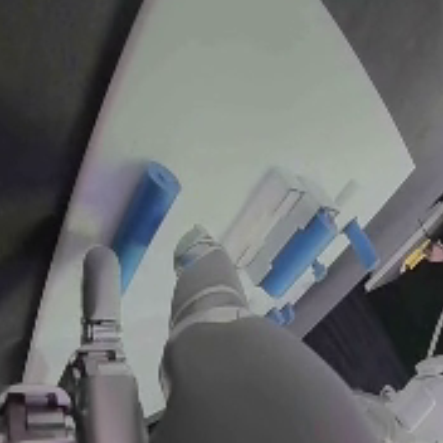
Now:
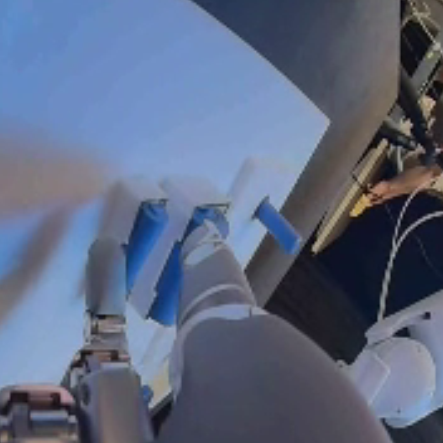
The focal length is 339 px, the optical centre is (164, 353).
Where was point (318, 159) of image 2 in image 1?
[397, 197]
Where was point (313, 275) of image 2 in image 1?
[361, 314]
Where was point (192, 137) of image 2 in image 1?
[325, 149]
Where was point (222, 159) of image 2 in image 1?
[336, 174]
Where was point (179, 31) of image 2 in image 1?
[342, 71]
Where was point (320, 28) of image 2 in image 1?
[425, 89]
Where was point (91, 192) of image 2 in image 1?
[258, 167]
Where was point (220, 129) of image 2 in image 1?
[342, 150]
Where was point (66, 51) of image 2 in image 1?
[284, 63]
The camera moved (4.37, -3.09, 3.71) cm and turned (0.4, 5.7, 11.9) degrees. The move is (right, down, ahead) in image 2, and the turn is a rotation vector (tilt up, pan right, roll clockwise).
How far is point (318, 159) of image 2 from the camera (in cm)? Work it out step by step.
In image 1: (397, 197)
Lens distortion: too large to triangulate
Depth by eye: about 35.7 cm
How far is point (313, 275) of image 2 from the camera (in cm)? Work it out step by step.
In image 1: (361, 314)
Lens distortion: too large to triangulate
Depth by eye: about 244.1 cm
